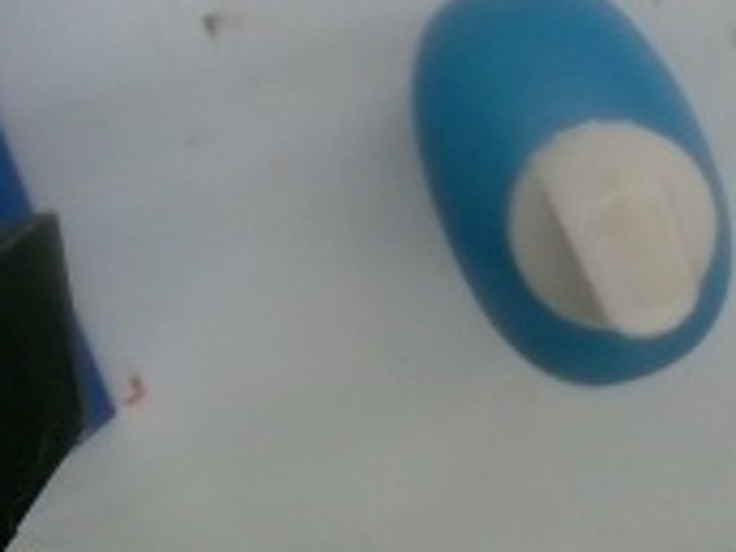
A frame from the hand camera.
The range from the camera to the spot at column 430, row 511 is 35 centimeters.
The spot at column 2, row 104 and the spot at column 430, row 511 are 21 centimeters apart.
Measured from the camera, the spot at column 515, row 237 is 15 centimeters away.
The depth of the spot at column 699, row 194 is 14 centimeters.
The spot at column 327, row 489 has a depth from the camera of 35 centimeters.
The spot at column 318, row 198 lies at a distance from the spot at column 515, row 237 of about 19 centimeters.
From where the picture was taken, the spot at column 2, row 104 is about 34 centimeters away.
